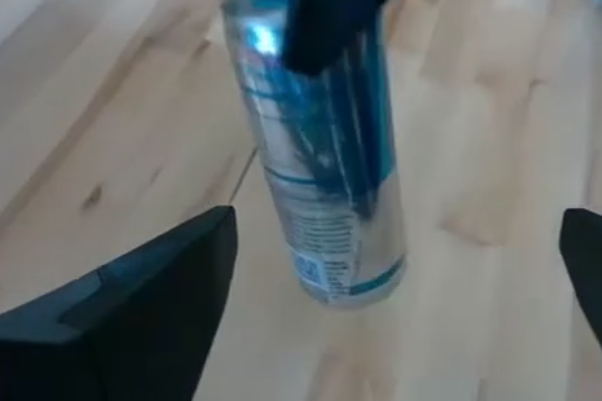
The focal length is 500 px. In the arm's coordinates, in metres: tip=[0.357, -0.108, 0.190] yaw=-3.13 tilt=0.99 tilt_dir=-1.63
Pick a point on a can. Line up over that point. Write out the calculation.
Can: at (317, 114)
Where the gripper would land: (336, 397)
Offset right in the picture ≈ -0.019 m
Offset up in the picture ≈ 0.046 m
Picture right, in the arm's axes = (cos(yaw), sin(yaw)) = (cos(-3.13), sin(-3.13)) = (-1.000, -0.012)
Picture up, in the arm's axes = (-sin(yaw), cos(yaw)) = (0.012, -1.000)
Move = offset right * picture right + offset up * picture up = -0.019 * (-1.000, -0.012) + 0.046 * (0.012, -1.000) = (0.020, -0.046) m
New position = tip + move = (0.357, -0.108) + (0.020, -0.046) = (0.377, -0.154) m
Length of the move = sqrt(0.020^2 + (-0.046)^2) = 0.050 m
Lined up before the move (within 0.02 m)? 0.050 >= 0.02, so no
